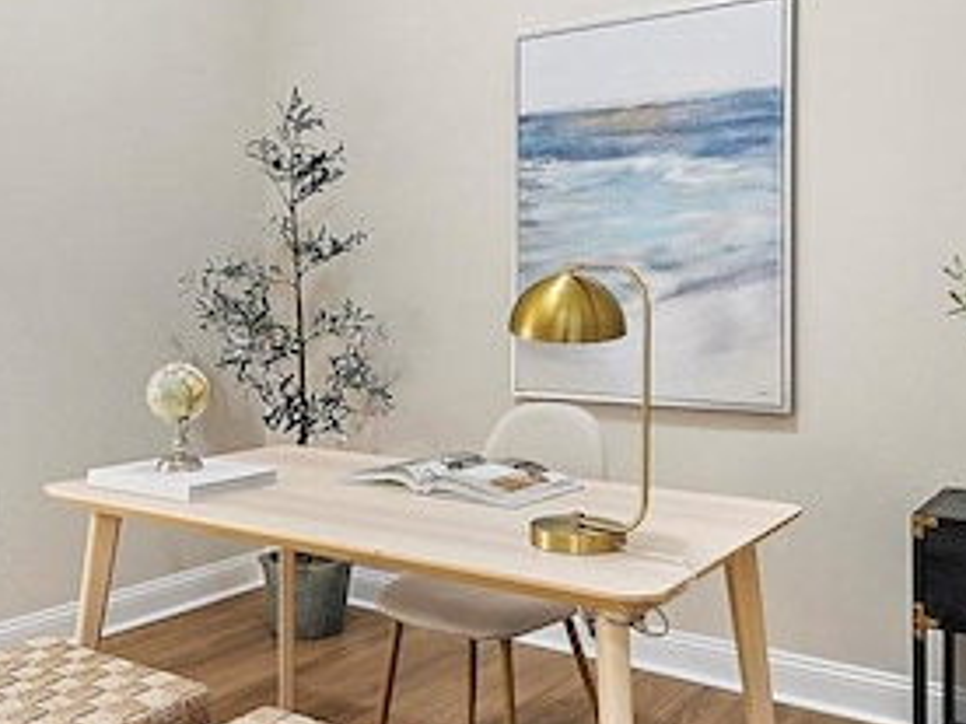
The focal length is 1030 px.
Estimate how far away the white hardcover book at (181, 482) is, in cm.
214.4
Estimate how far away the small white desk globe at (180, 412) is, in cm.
220.5
